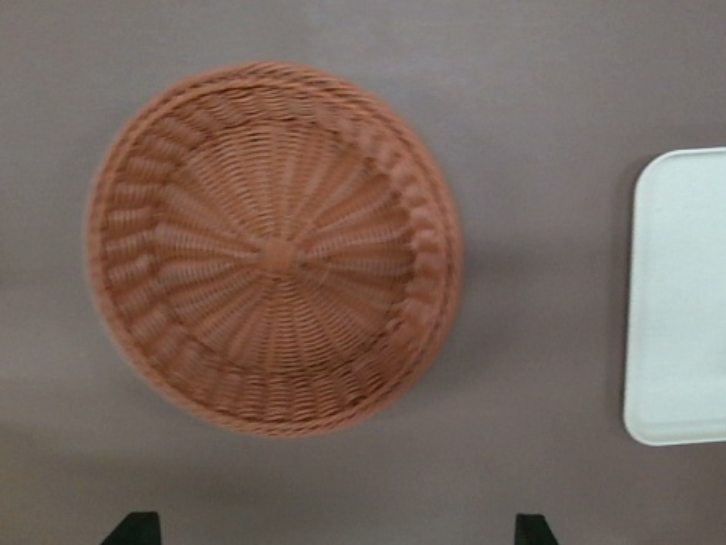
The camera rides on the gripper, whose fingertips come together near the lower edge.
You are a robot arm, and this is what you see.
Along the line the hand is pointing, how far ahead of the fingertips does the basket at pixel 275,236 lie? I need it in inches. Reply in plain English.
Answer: The fingertips would draw level with the basket at pixel 275,236 after a forward move of 13.8 inches.
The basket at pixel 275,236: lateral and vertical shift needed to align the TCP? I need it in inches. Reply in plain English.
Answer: Lining up the fingers on the basket at pixel 275,236 means moving them 3.1 inches to the left and 2.9 inches up.
